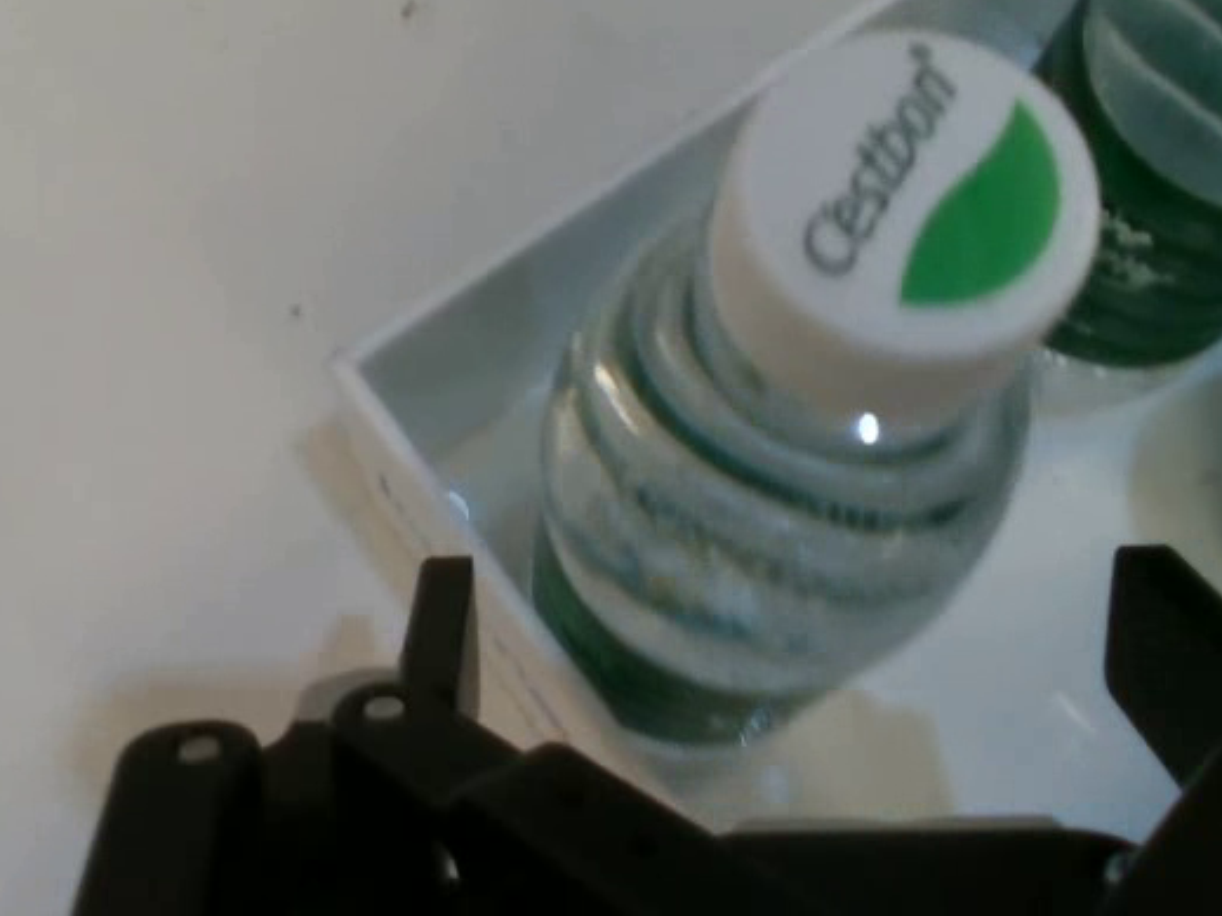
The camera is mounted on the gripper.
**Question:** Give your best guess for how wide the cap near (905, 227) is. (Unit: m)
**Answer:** 0.031

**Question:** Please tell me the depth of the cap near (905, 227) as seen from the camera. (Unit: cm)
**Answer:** 12.3

